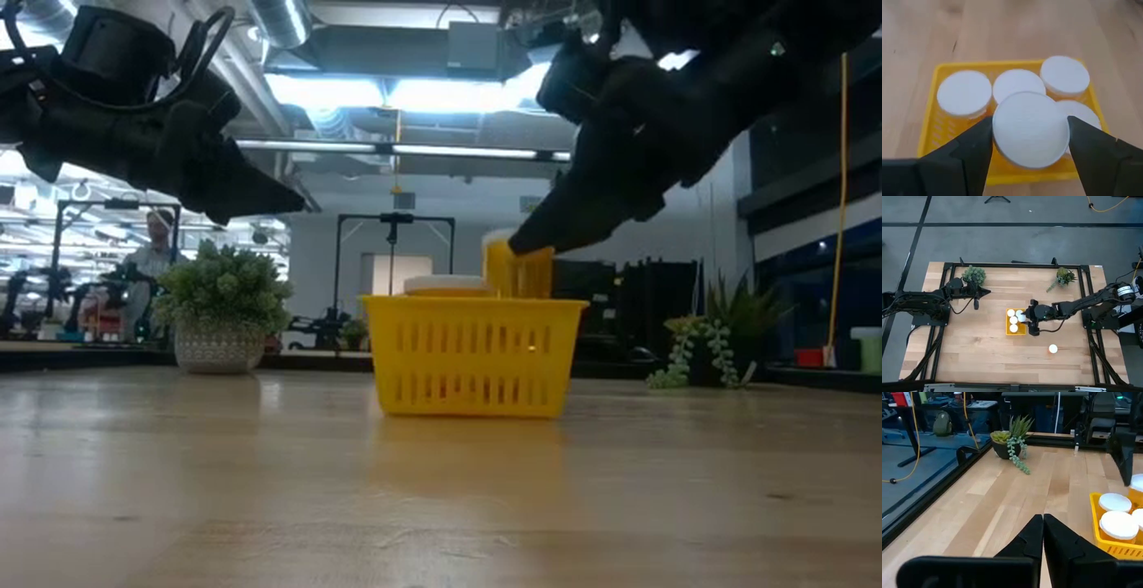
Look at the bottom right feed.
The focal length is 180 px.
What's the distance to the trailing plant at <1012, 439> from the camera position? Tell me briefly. It's about 54 cm away.
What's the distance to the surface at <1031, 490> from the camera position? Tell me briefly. It's about 42 cm away.
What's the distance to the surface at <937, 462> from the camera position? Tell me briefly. It's about 260 cm away.
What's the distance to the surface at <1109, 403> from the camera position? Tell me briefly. It's about 29 cm away.
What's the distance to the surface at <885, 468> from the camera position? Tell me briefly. It's about 250 cm away.
